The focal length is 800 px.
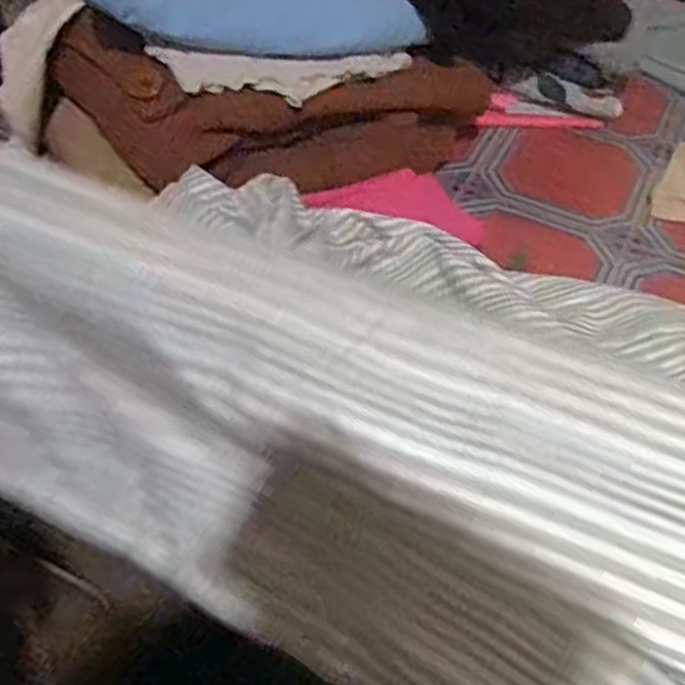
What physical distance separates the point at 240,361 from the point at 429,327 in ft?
0.22

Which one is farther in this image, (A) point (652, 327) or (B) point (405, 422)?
(A) point (652, 327)

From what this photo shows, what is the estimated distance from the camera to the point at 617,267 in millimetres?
710

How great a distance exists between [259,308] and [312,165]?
421 mm

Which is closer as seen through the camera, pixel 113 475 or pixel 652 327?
pixel 113 475

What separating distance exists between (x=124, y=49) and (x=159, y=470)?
0.41 metres

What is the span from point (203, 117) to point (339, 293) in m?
0.38

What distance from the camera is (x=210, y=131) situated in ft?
2.03

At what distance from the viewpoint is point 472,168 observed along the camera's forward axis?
80.2 centimetres

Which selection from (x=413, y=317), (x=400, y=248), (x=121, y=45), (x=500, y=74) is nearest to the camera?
(x=413, y=317)

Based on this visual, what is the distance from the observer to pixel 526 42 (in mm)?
829

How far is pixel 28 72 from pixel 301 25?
236 mm

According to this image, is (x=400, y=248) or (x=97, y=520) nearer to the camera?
(x=97, y=520)

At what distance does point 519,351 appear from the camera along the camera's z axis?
0.28 m

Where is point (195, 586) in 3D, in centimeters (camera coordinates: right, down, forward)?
(-6.1, 10.2, 35.1)

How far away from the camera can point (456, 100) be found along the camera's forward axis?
71.9 centimetres

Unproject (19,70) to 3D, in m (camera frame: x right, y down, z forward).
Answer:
(-0.271, -0.229, 0.676)

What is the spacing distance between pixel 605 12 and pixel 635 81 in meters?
0.15

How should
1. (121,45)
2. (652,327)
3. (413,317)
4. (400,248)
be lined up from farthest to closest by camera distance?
1. (121,45)
2. (400,248)
3. (652,327)
4. (413,317)

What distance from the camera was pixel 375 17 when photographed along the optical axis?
0.66 metres

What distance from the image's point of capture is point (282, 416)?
281 millimetres

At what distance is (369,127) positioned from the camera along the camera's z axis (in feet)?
2.29

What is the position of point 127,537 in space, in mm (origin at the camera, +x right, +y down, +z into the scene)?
(-97, 87, 379)
